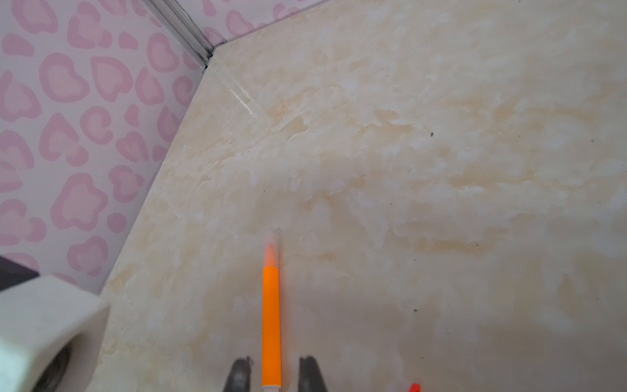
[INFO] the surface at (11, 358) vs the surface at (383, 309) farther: surface at (383, 309)
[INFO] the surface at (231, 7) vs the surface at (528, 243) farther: surface at (231, 7)
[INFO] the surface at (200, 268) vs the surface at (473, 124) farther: surface at (200, 268)
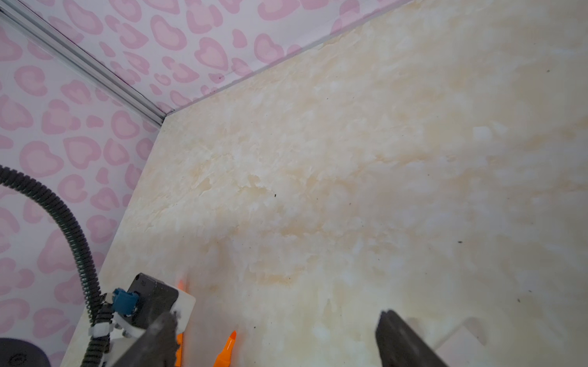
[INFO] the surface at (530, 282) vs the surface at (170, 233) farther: surface at (170, 233)
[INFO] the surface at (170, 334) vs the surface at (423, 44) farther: surface at (423, 44)
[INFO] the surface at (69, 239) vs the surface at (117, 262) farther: surface at (117, 262)
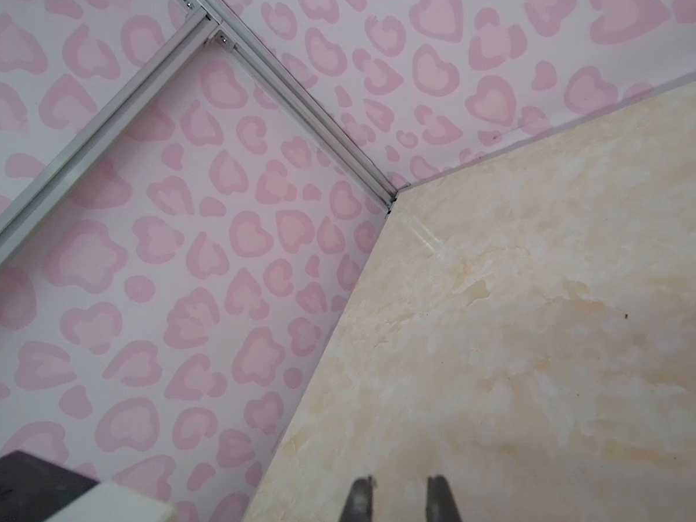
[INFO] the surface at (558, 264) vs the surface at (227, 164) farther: surface at (227, 164)
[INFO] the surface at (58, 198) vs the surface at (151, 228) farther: surface at (151, 228)
